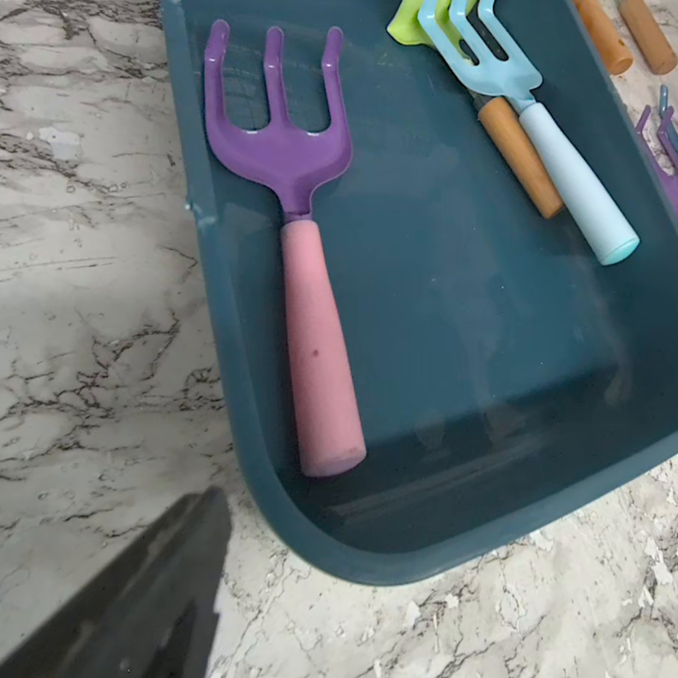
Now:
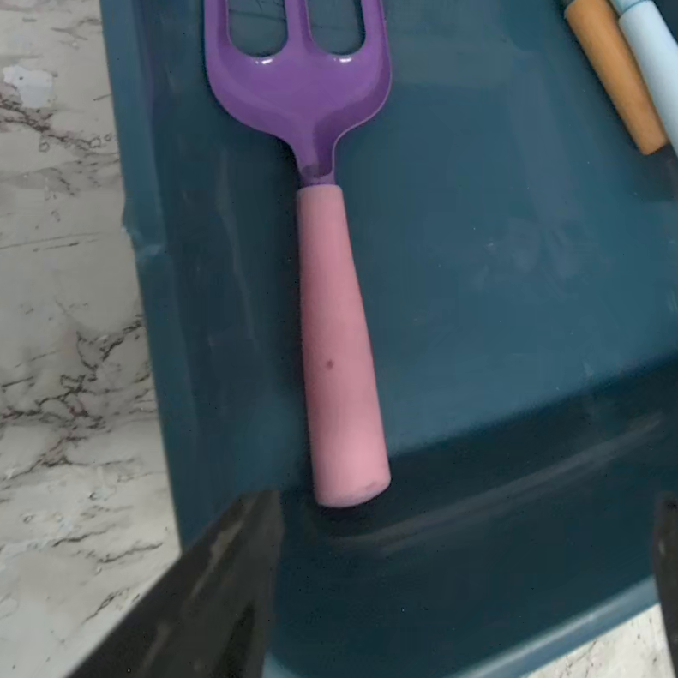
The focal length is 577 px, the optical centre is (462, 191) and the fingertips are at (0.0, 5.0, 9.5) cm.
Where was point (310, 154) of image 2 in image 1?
[291, 201]
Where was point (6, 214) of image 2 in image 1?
[36, 239]
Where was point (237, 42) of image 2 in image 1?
[232, 119]
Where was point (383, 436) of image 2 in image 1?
[359, 417]
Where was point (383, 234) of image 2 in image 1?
[345, 269]
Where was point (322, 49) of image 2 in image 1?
[298, 127]
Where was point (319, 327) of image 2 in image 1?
[304, 325]
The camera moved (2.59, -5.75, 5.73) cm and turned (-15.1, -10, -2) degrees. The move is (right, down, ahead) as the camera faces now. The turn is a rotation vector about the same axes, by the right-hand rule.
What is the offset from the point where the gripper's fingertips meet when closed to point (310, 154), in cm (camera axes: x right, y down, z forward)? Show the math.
Same point in image 1: (291, 201)
Lens distortion: small
Corrected for the turn = (291, 201) rotated by (15.1, 10, 2) degrees = (396, 44)
Shift in y = 44 - 154 = -110 px
Pixels from centre = 44 - 191 = -147 px
Depth = (focal length * move down - pixels from centre * move ahead) / shift = (577 * (-5.75) - (-147) * 5.73) / (-110) = (-3317.75 - (-842.31)) / (-110) = -2475.44 / (-110) = 22.5 cm
Right of the camera = (x - centre x) * depth / focal length = (310 - 462) * 22.5 / 577 = -5.9 cm
Down from the camera = (y - centre y) * depth / focal length = (154 - 191) * 22.5 / 577 = -1.4 cm
Offset = (right, down, depth) - fingertips = (-5.9, -1.4, 22.5) - (0.0, 5.0, 9.5) = (-5.9, -6.4, 13.0) cm
Between the fingers? no
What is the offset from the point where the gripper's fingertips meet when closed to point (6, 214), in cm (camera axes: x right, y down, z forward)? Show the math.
Same point in image 1: (36, 239)
Lens distortion: small
Corrected for the turn = (36, 239) rotated by (15.1, 10, 2) degrees = (172, 76)
Shift in x = 172 - 6 = 166 px
Pixels from centre = 172 - 462 = -290 px
Depth = (focal length * move right - pixels from centre * move ahead) / shift = (577 * 2.59 - (-290) * 5.73) / 166 = (1494.43 - (-1661.7)) / 166 = 3156.13 / 166 = 19.0 cm
Right of the camera = (x - centre x) * depth / focal length = (6 - 462) * 19.0 / 577 = -15.0 cm
Down from the camera = (y - centre y) * depth / focal length = (214 - 191) * 19.0 / 577 = 0.8 cm
Offset = (right, down, depth) - fingertips = (-15.0, 0.8, 19.0) - (0.0, 5.0, 9.5) = (-15.0, -4.2, 9.5) cm
Between the fingers? no
